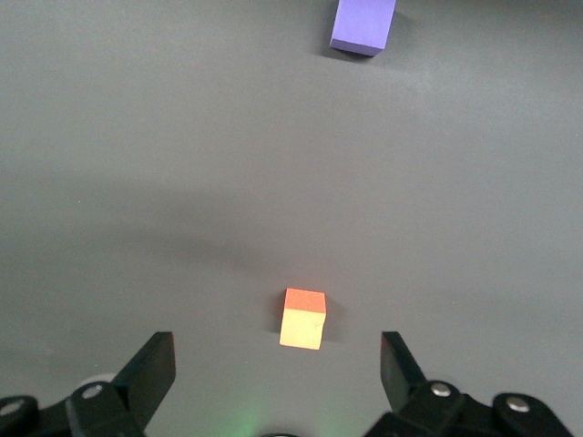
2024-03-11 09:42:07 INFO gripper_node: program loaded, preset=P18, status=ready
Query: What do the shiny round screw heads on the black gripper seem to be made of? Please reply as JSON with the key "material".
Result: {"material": "metal"}
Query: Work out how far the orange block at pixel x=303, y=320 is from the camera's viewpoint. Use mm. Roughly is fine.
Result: 509 mm
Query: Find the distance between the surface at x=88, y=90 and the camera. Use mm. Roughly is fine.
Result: 483 mm
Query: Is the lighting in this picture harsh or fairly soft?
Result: Fairly soft
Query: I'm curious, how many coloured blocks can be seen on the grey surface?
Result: Two
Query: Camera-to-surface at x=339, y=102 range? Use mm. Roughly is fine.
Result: 478 mm
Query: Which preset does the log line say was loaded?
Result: P18
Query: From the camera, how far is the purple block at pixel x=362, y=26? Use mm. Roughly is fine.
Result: 404 mm
